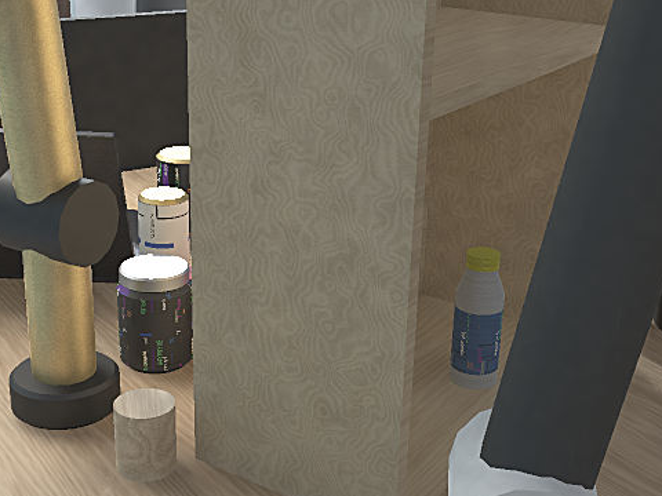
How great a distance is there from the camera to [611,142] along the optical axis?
54.5cm

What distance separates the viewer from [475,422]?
0.691 m

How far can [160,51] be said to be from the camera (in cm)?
160.7

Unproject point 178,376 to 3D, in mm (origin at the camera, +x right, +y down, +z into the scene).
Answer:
(-147, 124, 1022)

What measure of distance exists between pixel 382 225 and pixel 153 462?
0.290m

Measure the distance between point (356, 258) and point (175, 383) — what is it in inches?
13.43

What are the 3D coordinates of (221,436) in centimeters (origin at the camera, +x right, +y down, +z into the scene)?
(-8.9, 15.3, 86.4)

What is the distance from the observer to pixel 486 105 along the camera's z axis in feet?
3.548

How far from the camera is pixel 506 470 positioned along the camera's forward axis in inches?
24.44

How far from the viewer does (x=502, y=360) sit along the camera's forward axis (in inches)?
41.15

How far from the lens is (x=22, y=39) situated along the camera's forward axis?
803 mm

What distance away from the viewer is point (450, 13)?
1037 millimetres

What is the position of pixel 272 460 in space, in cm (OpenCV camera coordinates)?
(-4.6, 16.8, 84.0)

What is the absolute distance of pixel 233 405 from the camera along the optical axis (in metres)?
0.846
